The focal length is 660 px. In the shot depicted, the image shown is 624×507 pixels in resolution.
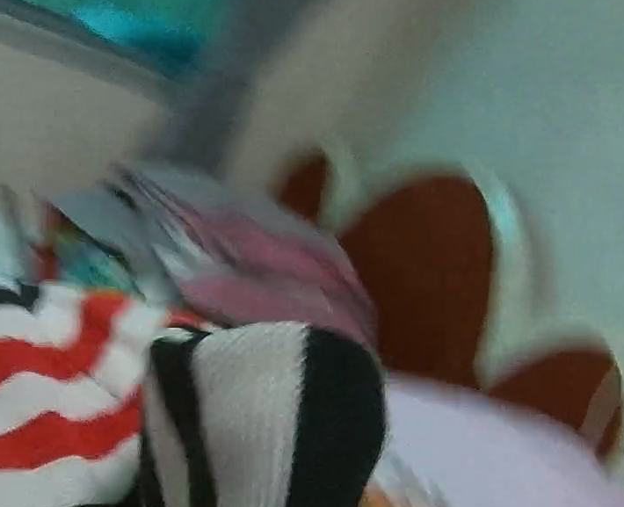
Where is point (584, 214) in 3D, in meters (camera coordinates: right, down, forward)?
(0.579, -0.108, 1.326)

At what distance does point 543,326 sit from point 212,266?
0.649m

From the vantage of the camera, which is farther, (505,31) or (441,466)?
(505,31)

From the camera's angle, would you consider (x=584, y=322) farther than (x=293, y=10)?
No

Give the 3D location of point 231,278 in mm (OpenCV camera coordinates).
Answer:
(-129, 39, 1058)

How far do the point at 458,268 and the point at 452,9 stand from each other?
898mm

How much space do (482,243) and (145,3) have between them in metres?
1.262

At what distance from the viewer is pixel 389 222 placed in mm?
1631

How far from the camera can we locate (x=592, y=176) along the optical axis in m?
1.340

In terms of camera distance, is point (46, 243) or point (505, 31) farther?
point (505, 31)

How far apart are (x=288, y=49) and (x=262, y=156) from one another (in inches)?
13.92

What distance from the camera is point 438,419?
714 mm

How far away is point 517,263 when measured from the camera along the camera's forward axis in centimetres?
133.7

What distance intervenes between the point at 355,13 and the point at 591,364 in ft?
4.500

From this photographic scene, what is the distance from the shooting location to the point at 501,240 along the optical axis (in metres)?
1.377

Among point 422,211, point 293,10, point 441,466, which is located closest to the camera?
point 441,466

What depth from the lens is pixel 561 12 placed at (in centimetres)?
155.2

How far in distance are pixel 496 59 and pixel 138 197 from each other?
1.013 meters

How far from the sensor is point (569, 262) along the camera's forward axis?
4.311 ft

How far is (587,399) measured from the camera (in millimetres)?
1105

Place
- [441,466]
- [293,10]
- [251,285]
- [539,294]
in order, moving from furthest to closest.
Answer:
[293,10], [539,294], [251,285], [441,466]

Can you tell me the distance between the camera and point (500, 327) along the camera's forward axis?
1305 mm

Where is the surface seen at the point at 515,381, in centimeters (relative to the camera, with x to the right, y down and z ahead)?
(40.2, 23.2, 122.9)
